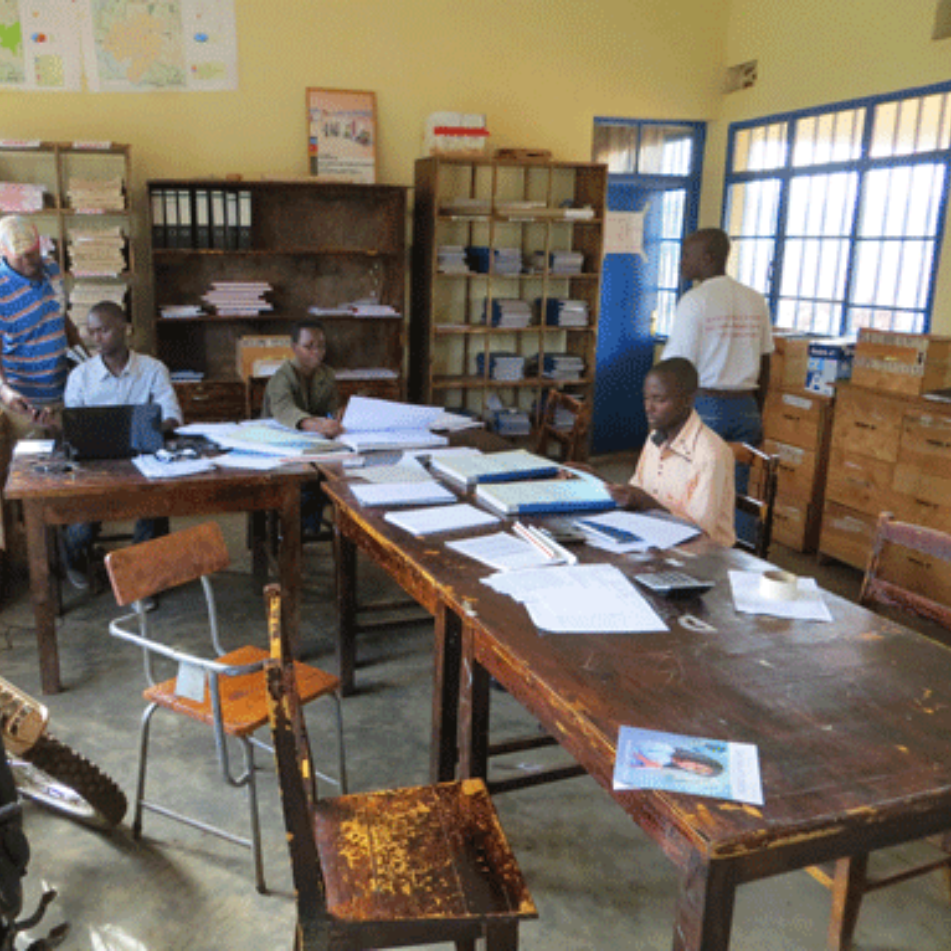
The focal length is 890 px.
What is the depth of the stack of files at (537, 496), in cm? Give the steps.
Endpoints: (478, 502), (610, 491)
Physical size ≈ 36.8 cm
Apparent size = √((610 − 478)² + (502 − 491)²) = 132 px
Depth = focal length × physical size / apparent size = 890 × 36.8 / 132 = 248.1 cm
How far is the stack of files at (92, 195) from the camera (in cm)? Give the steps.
Endpoints: (65, 195), (125, 195)
Physical size ≈ 32.2 cm
Apparent size = 125 − 65 = 60 px
Depth = focal length × physical size / apparent size = 890 × 32.2 / 60 = 477.6 cm
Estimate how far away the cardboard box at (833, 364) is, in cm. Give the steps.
Endpoints: (829, 338), (829, 397)
Physical size ≈ 29.8 cm
Apparent size = 397 − 338 = 59 px
Depth = focal length × physical size / apparent size = 890 × 29.8 / 59 = 449.5 cm
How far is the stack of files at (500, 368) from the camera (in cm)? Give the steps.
Endpoints: (475, 365), (524, 365)
Physical size ≈ 32.4 cm
Apparent size = 524 − 475 = 49 px
Depth = focal length × physical size / apparent size = 890 × 32.4 / 49 = 588.5 cm
